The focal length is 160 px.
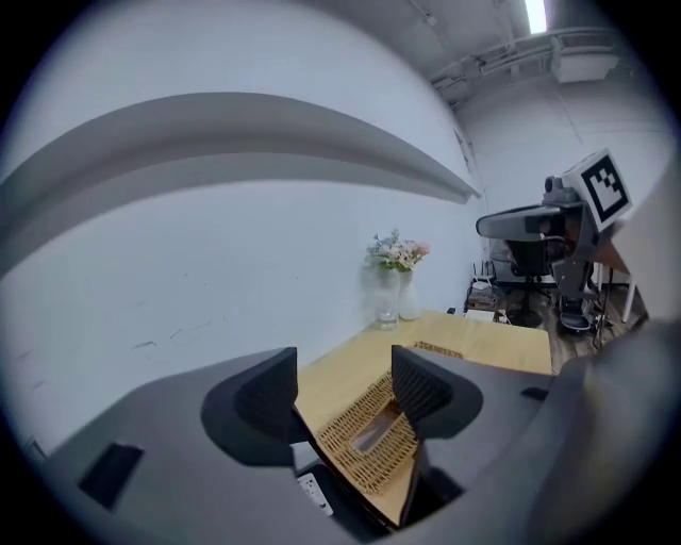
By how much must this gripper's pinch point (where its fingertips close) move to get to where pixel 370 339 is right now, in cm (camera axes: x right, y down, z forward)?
(9.3, 19.2, 44.2)

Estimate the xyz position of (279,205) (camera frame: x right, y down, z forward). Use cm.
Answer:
(-18.5, -19.1, 43.0)

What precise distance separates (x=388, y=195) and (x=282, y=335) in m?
0.75

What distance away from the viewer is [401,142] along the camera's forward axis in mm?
550

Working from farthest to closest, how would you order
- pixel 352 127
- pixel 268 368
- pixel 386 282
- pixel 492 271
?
pixel 492 271
pixel 386 282
pixel 352 127
pixel 268 368

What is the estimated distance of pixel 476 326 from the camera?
0.45m

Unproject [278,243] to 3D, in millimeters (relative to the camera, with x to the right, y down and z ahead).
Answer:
(-183, -80, 432)

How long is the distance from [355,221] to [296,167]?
28.6 centimetres

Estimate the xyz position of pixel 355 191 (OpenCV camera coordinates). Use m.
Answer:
(0.052, -0.322, 0.601)

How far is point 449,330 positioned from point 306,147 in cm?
80.5

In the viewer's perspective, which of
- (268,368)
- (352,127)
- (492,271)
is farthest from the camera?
(492,271)

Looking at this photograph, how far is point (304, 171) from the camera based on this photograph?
47.3 cm

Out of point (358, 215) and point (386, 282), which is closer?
point (358, 215)

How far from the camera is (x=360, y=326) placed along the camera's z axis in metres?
0.61

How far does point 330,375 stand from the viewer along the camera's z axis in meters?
0.42

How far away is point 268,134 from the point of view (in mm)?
379

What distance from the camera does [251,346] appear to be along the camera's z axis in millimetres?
382

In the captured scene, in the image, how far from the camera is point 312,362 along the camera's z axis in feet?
1.59

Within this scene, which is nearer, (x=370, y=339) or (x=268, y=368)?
(x=268, y=368)

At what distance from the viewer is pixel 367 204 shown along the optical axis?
636 mm

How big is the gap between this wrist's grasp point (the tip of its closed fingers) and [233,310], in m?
0.39

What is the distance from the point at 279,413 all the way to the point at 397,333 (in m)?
0.56

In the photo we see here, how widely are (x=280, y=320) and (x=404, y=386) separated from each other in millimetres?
425

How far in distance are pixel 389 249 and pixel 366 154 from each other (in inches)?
18.68

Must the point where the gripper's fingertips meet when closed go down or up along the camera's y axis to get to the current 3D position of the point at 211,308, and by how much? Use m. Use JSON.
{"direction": "down", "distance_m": 0.038}

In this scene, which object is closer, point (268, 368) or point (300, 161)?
point (268, 368)

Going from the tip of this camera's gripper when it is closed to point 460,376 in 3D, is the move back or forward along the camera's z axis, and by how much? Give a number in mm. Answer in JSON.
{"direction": "back", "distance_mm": 61}
